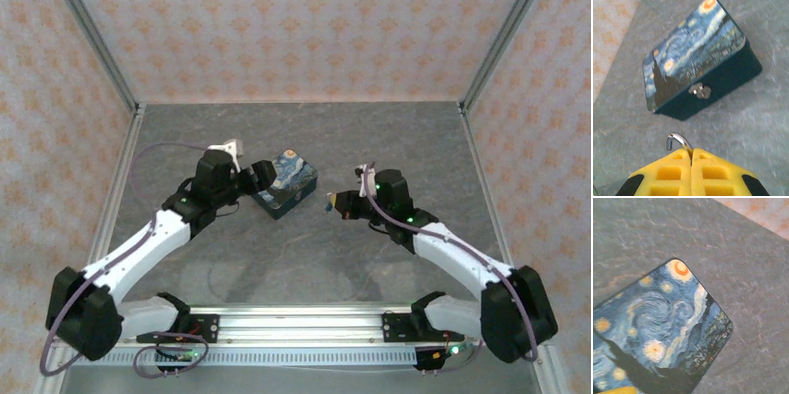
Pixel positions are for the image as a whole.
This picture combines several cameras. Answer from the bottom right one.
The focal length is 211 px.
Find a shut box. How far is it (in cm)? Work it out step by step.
Position in the image: (651, 345)
Opposite edges: (605, 300), (696, 385)
Apparent size = sqrt((696 - 605)^2 + (385 - 300)^2) = 125 px
Physical size ≈ 12.7 cm
Depth = focal length * physical size / apparent size = 211 * 12.7 / 125 = 21.4 cm
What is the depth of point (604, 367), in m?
0.18
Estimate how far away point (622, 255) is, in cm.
31.0
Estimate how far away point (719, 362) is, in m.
0.36
